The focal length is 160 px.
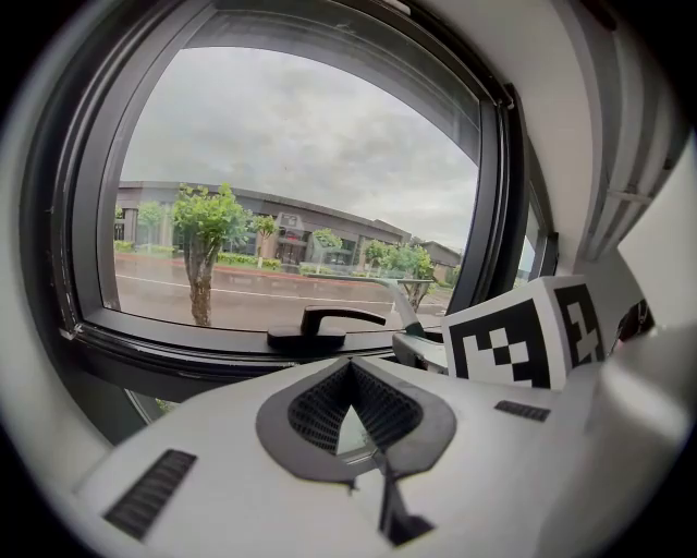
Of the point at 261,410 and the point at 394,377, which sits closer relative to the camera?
the point at 261,410

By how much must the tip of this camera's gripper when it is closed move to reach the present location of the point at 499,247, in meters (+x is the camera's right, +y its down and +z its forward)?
(0.371, -0.128, 0.212)

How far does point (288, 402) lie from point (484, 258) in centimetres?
48.7

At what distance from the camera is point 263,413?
1.85 inches

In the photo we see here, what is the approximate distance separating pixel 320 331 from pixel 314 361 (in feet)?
0.15

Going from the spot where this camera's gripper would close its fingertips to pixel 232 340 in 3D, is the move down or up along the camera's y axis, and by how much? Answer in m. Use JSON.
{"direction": "down", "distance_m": 0.035}

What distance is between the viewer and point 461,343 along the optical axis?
0.08 m

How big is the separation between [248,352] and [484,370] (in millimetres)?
239

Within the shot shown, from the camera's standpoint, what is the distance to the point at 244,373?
0.550 feet

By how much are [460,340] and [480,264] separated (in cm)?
39.8

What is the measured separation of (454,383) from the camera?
0.06m

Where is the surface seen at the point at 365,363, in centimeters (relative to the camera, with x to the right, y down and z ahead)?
(1.1, 5.3, 9.5)

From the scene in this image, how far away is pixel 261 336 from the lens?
22.6 cm

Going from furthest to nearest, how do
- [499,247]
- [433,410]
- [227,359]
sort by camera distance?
[499,247] > [227,359] > [433,410]

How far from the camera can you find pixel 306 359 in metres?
0.21

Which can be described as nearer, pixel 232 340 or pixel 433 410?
pixel 433 410

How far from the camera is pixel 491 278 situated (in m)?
0.33

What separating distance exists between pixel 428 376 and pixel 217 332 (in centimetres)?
26.7

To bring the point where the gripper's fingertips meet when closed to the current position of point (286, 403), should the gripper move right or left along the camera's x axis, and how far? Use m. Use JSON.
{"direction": "left", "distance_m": 0.032}

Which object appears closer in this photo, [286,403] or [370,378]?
[286,403]

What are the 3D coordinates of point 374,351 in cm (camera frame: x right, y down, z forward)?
(4.5, 12.5, 26.3)

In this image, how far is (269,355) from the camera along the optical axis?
0.20 m

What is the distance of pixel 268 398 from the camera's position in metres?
0.06

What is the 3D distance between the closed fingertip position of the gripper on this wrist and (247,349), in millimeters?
167

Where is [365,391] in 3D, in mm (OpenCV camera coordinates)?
(11, 68, 87)

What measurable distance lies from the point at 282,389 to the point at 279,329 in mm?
177

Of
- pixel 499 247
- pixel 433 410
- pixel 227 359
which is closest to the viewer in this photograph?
pixel 433 410
